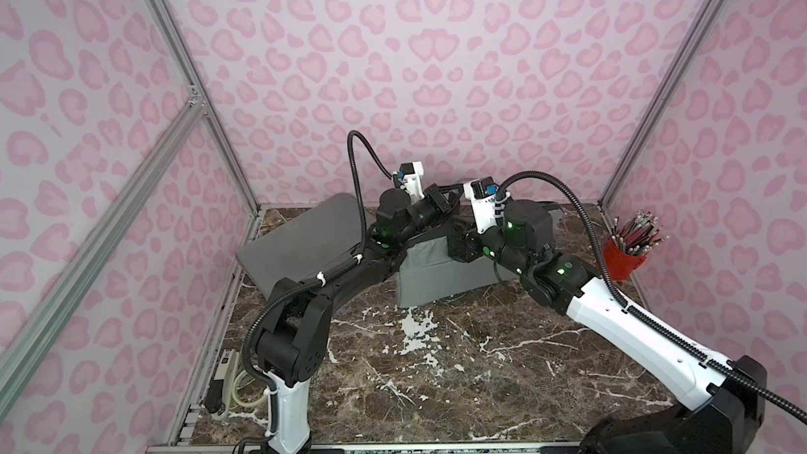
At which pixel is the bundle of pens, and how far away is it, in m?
(641, 223), 0.934 m
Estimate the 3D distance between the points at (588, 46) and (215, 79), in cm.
93.2
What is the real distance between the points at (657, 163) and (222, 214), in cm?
126.3
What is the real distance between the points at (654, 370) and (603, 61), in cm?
77.5
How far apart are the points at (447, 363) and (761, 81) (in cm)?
87.3
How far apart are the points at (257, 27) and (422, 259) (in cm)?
65.7
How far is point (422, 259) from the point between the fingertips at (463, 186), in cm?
19.1
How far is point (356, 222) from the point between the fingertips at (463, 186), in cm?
26.9
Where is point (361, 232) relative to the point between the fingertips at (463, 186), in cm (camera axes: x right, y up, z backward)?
-21.0, -10.4, 13.4
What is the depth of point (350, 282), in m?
0.59
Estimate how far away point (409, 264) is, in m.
0.79
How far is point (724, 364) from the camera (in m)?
0.43
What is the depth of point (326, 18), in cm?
84.4
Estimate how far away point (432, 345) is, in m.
0.92
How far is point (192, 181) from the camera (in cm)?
95.9
